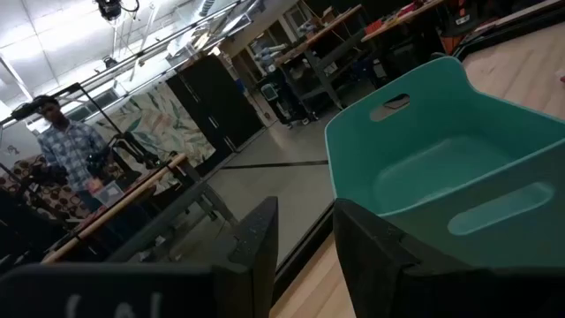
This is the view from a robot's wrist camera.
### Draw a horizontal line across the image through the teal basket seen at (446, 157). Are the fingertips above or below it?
Below

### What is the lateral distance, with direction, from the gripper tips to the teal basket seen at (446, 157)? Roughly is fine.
Right by 21 cm

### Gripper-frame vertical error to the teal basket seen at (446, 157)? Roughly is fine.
Down by 7 cm

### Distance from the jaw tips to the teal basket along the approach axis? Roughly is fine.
Roughly 27 cm

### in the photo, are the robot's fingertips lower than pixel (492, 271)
No

